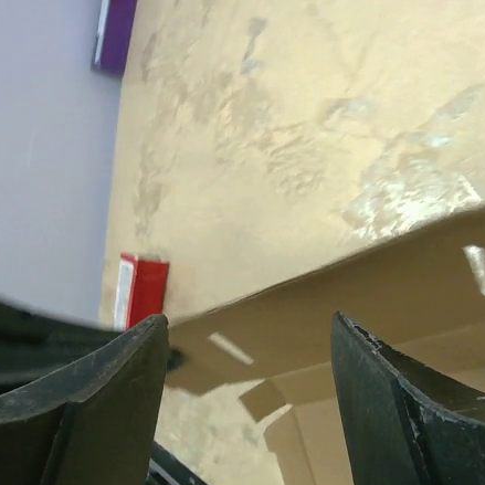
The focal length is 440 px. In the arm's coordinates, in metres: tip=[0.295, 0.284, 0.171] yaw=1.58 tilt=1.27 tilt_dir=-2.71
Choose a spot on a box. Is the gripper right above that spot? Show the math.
Box: pixel (483, 293)
Going straight down, the gripper lands at: (416, 331)
Offset right in the image ≈ 0.030 m
Offset up in the image ≈ 0.016 m
Image right, in the arm's axes = (cos(yaw), sin(yaw)) = (cos(1.58), sin(1.58)) = (-0.009, 1.000)
Image up, in the arm's axes = (-sin(yaw), cos(yaw)) = (-1.000, -0.009)
Move = offset right × image right + offset up × image up = 0.030 × (-0.009, 1.000) + 0.016 × (-1.000, -0.009) = (-0.016, 0.030) m
Target = tip + move = (0.295, 0.284) + (-0.016, 0.030) = (0.279, 0.314) m
Length of the move = √((-0.016)² + 0.030²) = 0.034 m
Lined up (within 0.02 m)? 0.034 ≥ 0.02, so no
